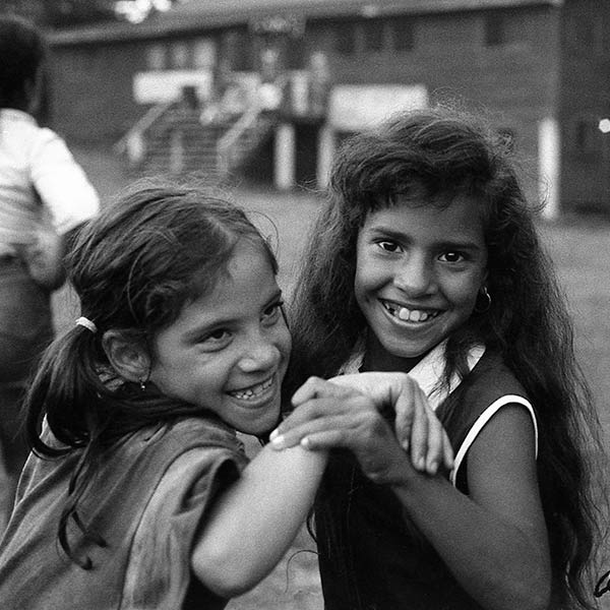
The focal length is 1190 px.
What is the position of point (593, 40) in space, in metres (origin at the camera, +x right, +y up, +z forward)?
(6.78, 6.23, 28.05)

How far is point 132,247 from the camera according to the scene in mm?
1810

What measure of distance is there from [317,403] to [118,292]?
384 mm

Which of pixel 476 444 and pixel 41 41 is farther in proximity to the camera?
pixel 41 41

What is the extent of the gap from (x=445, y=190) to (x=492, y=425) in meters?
0.41

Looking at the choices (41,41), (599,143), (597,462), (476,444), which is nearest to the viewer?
(476,444)

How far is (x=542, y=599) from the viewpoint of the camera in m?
1.87

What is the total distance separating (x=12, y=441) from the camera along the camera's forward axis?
3.97 metres

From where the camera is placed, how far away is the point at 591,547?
2283mm

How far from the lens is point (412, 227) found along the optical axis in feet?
6.74

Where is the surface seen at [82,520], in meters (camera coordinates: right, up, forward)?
(-0.34, -0.33, 1.81)

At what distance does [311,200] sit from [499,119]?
20698 mm

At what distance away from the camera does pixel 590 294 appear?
13062 millimetres

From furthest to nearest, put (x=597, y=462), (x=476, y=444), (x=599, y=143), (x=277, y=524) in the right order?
(x=599, y=143), (x=597, y=462), (x=476, y=444), (x=277, y=524)

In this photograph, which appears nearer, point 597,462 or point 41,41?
point 597,462

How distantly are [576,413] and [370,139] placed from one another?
0.66 meters

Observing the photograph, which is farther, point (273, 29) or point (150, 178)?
point (273, 29)

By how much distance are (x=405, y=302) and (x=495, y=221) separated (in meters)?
0.22

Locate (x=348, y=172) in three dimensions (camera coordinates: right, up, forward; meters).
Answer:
(0.08, 0.25, 2.21)

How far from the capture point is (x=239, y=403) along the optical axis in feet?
6.00

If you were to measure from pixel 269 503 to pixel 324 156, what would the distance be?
92.7 feet

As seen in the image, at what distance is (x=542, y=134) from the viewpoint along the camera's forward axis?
1059 inches

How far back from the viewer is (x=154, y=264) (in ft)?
5.91
